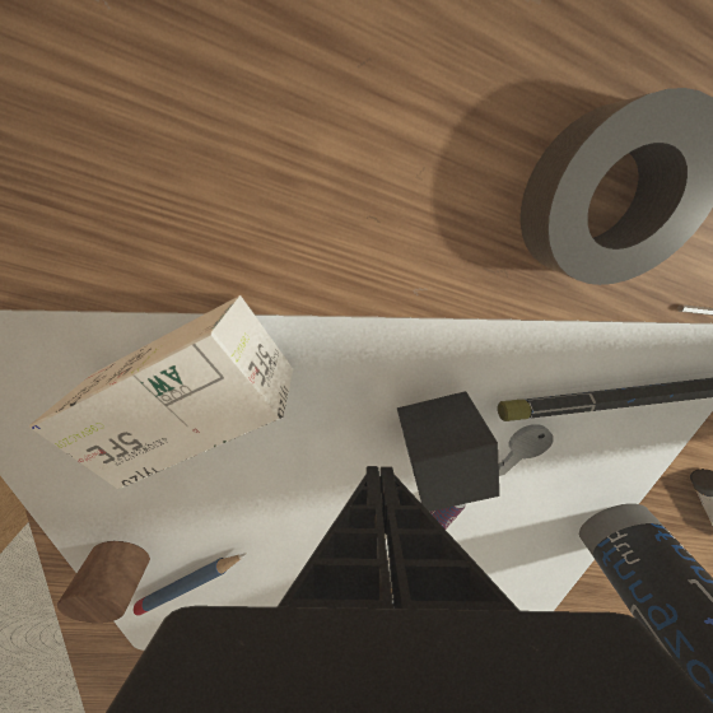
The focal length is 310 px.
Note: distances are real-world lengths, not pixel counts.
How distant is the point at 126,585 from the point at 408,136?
0.944ft

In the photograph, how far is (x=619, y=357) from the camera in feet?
0.52

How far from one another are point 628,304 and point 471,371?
3.02 inches

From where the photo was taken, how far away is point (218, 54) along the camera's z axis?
9.4cm

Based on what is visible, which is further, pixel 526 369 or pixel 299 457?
pixel 299 457

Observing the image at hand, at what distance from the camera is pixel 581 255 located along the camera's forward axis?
113 millimetres

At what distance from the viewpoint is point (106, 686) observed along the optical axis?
1.114ft

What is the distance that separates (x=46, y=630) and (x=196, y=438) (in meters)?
2.55

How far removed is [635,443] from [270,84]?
10.31 inches

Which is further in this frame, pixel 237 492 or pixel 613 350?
pixel 237 492

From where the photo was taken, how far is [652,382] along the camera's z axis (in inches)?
6.63

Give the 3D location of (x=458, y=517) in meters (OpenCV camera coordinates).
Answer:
(0.073, 0.114, 0.220)

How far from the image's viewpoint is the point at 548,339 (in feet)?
0.49

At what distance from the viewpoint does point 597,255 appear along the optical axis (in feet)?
0.37

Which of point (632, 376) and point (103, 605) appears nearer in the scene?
point (632, 376)

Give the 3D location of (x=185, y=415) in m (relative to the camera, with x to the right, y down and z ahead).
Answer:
(-0.063, 0.022, 0.115)

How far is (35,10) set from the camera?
0.286ft
